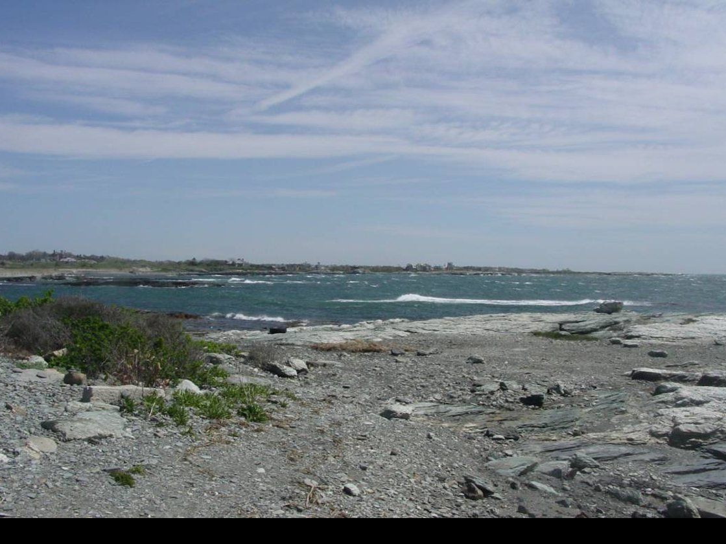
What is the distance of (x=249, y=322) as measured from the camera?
4076cm

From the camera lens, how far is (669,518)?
21.5 ft

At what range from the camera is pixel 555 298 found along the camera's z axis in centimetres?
7891

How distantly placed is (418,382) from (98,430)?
9.31 meters

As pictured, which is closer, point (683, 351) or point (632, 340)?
point (683, 351)

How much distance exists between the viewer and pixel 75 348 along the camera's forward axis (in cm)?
1159

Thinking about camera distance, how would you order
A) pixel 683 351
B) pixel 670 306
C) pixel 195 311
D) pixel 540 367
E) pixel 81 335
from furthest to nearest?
pixel 670 306 > pixel 195 311 > pixel 683 351 > pixel 540 367 > pixel 81 335

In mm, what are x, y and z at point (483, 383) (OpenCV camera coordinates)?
(2859, 2645, 15278)

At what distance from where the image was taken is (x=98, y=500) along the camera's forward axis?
5.72m

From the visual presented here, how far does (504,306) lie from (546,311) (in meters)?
7.38

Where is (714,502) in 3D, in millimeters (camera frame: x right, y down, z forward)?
(3868, 2540, 7078)

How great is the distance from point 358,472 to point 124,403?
3431 mm

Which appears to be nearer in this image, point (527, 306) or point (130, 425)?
point (130, 425)

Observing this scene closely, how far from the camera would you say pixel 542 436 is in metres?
10.1

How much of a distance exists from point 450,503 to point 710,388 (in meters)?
6.69

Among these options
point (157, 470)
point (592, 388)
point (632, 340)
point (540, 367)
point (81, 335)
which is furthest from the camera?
point (632, 340)

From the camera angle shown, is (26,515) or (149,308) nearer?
(26,515)

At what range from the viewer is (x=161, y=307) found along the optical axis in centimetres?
5245

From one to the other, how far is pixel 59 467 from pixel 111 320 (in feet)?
28.2

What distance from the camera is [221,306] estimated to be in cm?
5436

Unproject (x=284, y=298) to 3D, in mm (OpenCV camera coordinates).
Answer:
(-7887, 2639, 64383)

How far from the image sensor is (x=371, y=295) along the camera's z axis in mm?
75061

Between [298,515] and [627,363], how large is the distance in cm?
1632
